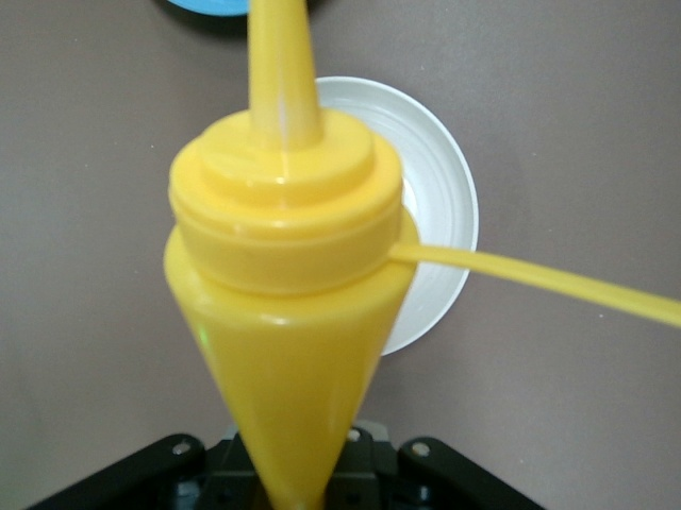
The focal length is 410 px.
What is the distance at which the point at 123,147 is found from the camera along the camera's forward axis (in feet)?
1.126

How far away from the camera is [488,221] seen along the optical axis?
11.48 inches

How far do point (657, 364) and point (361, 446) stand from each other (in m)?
0.266

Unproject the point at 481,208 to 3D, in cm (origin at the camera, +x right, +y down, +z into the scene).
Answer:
(9.8, -3.4, 29.2)

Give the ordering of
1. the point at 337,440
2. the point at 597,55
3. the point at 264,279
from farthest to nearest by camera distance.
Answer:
the point at 597,55 > the point at 337,440 > the point at 264,279

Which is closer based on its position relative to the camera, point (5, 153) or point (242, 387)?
point (242, 387)

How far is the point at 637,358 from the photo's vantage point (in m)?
0.280

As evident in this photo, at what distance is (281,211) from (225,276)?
1.4 cm

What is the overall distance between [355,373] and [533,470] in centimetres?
29.3

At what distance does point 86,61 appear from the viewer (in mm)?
343

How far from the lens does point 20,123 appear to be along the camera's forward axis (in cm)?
36.1

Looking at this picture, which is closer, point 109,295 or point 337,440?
point 337,440

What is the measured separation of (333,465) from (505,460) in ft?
0.861

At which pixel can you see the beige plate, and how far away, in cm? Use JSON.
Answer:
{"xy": [436, 213], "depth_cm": 28.7}

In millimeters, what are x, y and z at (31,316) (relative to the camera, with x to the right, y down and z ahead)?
(-288, 55, 376)

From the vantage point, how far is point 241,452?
0.363ft

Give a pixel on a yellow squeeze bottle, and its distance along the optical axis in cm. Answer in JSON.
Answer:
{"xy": [282, 288], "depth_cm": 6.5}

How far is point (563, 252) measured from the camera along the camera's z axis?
28.4cm

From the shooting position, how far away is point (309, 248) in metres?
0.062
